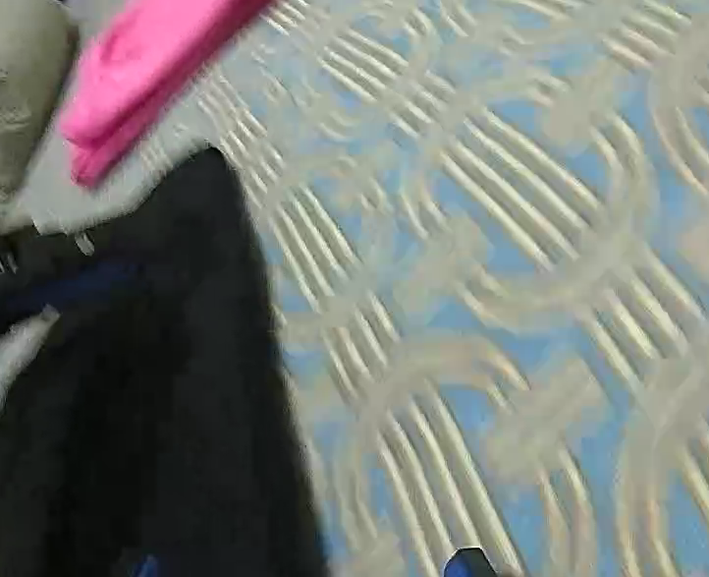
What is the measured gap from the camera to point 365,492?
0.151m

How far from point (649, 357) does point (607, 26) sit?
0.101m

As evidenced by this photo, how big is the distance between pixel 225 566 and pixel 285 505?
27mm

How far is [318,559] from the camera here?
5.96 inches

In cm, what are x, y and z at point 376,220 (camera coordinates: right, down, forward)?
(0.7, -2.2, 19.6)

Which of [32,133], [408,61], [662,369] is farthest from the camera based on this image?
[32,133]

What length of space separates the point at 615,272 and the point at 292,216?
13.6cm

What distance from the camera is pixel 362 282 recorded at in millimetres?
189

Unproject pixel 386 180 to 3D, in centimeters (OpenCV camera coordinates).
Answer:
(1.1, -3.6, 20.2)

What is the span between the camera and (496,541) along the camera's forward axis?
12.0 cm

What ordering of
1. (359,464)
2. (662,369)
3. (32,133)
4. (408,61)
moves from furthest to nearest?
1. (32,133)
2. (408,61)
3. (359,464)
4. (662,369)

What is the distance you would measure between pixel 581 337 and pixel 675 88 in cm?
7.0

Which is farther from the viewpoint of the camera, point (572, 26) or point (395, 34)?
point (395, 34)

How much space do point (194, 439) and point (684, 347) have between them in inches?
6.14

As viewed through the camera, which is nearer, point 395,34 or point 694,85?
point 694,85

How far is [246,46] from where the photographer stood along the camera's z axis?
0.342 metres

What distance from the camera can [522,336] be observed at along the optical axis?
0.139m

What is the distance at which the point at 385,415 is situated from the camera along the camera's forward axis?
15.9cm

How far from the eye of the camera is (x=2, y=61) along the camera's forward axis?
29.11 inches

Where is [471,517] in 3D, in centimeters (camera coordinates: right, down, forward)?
(2.7, 5.0, 12.7)

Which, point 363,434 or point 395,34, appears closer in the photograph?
point 363,434

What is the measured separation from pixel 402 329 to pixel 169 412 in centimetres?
10.0

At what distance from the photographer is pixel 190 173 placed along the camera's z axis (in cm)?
29.3
